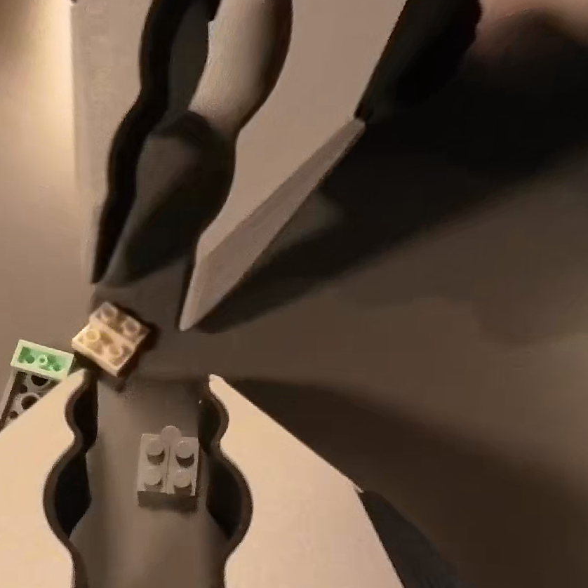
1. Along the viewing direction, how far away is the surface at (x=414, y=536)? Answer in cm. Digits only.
8.7
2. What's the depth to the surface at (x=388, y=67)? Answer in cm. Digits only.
13.8
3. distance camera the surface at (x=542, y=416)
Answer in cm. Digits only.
17.8
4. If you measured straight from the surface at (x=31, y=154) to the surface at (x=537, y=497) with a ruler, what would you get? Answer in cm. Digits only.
18.1
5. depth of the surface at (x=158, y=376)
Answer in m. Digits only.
0.158
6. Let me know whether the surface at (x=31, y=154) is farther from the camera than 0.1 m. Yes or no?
Yes.
